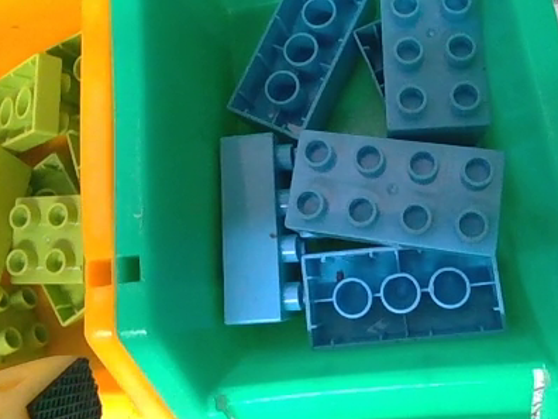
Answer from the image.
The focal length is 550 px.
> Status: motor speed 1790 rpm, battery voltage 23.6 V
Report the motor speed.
1790 rpm
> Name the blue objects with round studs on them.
They are blue toy building bricks.
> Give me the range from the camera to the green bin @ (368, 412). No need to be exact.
165 millimeters
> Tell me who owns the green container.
I can't tell who owns the green container from this photo.
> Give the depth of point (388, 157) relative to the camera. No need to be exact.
163 millimeters
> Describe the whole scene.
A green bin holds several blue toy bricks, some stud side up and others on their side or upside down. To its left, an orange bin holds yellow-green bricks. Part of a gripper with a black textured pad shows at the bottom left corner.
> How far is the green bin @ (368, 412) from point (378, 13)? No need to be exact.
141 millimeters
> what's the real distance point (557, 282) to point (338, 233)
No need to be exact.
62 millimeters
